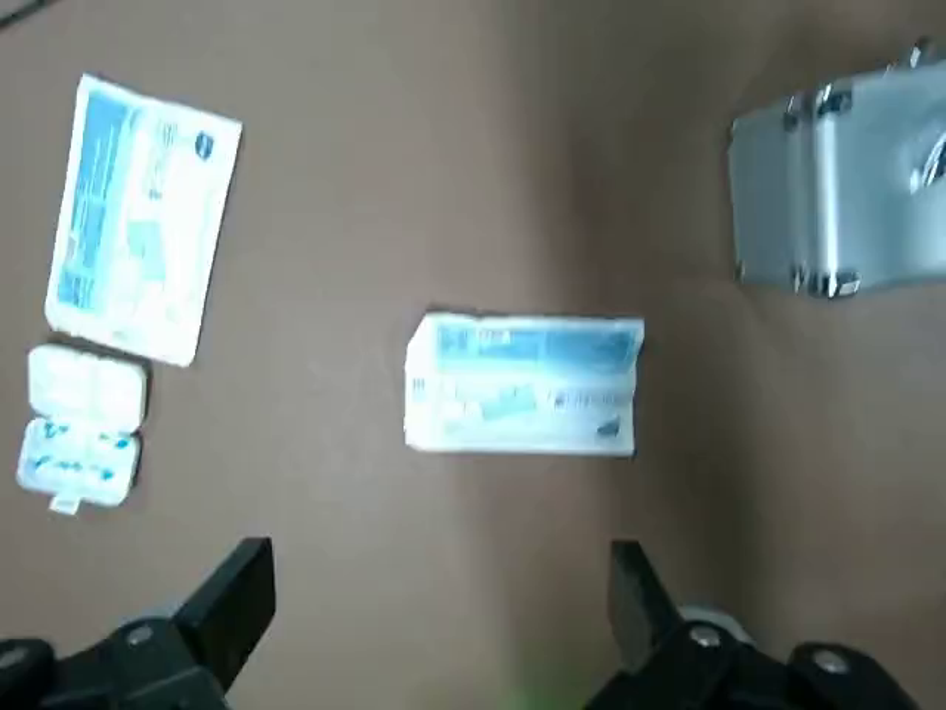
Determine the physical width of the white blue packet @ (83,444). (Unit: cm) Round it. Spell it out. Eleven centimetres
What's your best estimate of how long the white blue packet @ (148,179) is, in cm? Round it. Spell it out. Twenty-four centimetres
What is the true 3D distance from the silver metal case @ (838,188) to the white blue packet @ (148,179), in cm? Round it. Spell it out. Fifty-nine centimetres
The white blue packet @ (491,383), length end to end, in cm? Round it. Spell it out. Twenty-four centimetres
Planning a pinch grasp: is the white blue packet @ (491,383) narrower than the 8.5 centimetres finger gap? No
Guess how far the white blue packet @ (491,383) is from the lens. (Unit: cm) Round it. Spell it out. Fifty-nine centimetres
